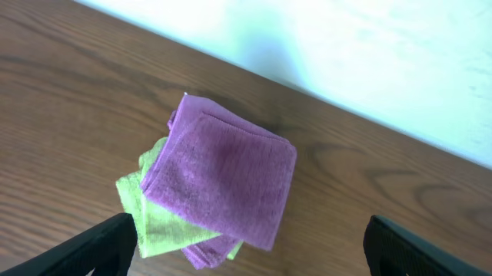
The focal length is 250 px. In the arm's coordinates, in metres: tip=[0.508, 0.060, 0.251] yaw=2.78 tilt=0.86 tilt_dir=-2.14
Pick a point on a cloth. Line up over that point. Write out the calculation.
Cloth: at (226, 192)
Spot straight below the gripper: (204, 232)
Offset right in the image ≈ 0.018 m
Offset up in the image ≈ 0.040 m
Image right, in the arm's axes = (cos(yaw), sin(yaw)) = (cos(2.78), sin(2.78)) = (-0.935, 0.354)
Image up, in the arm's axes = (-sin(yaw), cos(yaw)) = (-0.354, -0.935)
Move = offset right × image right + offset up × image up = 0.018 × (-0.935, 0.354) + 0.040 × (-0.354, -0.935) = (-0.031, -0.031) m
Target = tip + move = (0.508, 0.060) + (-0.031, -0.031) = (0.477, 0.029) m
Distance to move = √((-0.031)² + (-0.031)²) = 0.044 m
Lined up before moving (within 0.02 m)? 0.044 ≥ 0.02, so no
